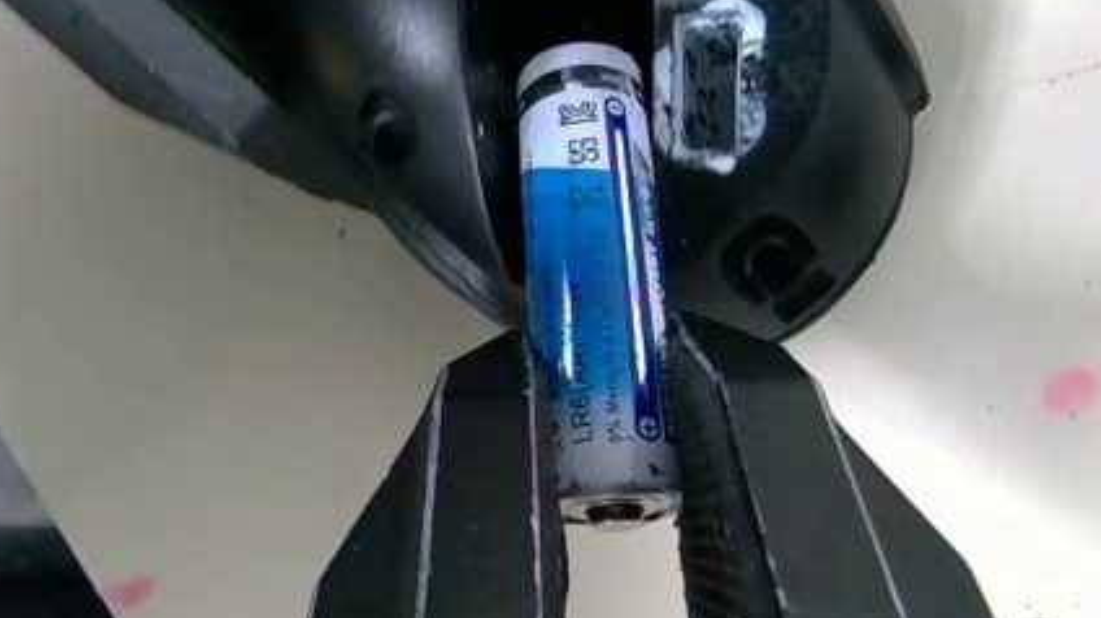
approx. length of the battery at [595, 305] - 5 cm.
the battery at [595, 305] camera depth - 9 cm.
